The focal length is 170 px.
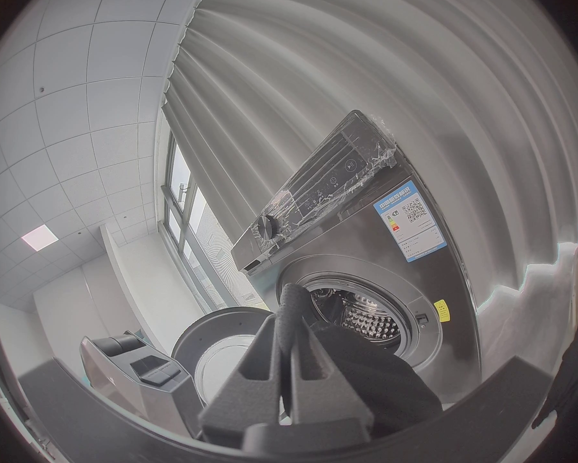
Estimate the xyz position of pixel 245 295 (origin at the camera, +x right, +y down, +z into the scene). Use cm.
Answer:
(-65.0, 96.5, 237.9)

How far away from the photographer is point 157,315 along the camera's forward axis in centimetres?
265.5

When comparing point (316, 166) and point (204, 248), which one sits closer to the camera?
point (316, 166)

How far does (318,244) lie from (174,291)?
4.039m

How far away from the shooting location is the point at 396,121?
0.452 meters

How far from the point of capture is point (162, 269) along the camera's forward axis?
3178mm

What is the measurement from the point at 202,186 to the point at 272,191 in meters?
0.747

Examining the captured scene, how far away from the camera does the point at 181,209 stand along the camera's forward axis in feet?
8.421

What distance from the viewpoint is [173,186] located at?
2479 mm

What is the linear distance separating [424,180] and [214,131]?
124.4 cm

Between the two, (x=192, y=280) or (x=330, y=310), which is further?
(x=192, y=280)

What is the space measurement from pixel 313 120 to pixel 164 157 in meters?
2.630

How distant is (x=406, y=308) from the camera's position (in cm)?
26.5

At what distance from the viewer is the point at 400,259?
236mm

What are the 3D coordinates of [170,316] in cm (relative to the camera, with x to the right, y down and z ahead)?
(-247.7, 180.6, 283.0)

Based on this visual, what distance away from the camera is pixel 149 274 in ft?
9.673

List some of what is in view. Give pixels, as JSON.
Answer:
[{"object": "cloth", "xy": [368, 366]}]

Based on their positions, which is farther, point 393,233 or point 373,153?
point 393,233
